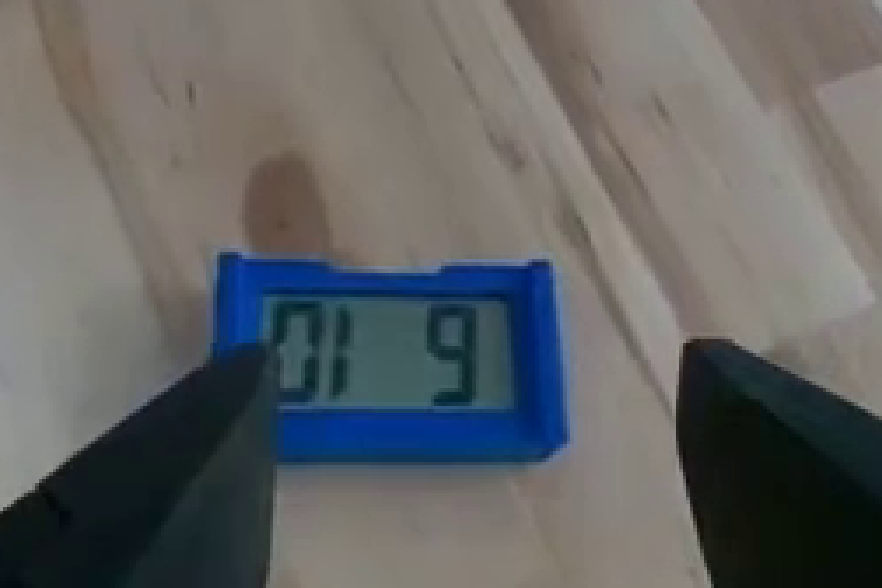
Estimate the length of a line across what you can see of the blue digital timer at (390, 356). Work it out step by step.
Physical size ≈ 3.4 cm
Endpoints: (390, 274), (390, 463)
Size in pixels = 463 - 274 = 189 px
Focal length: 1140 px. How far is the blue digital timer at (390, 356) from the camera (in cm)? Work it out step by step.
Distance from the camera = focal length * physical size / size in pixels = 1140 * 3.4 / 189 = 20.5 cm
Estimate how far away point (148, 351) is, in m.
0.209
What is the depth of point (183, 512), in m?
0.072
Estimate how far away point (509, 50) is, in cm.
25.0
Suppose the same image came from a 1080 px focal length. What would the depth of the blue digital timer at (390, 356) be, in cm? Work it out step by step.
Distance from the camera = focal length * physical size / size in pixels = 1080 * 3.4 / 189 = 19.4 cm
